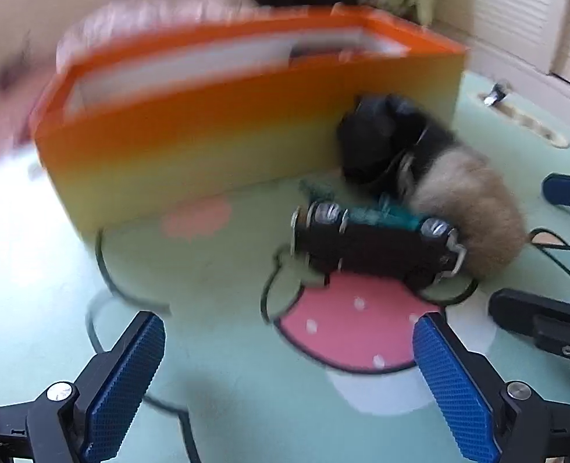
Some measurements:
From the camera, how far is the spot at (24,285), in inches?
Approximately 6.0 in

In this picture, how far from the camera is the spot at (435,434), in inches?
Approximately 4.0 in

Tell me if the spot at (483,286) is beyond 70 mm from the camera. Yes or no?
Yes

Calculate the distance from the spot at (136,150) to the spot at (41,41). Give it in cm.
Approximately 141.9 cm

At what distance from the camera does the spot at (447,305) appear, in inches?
Approximately 5.5 in

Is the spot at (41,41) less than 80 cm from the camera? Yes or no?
No

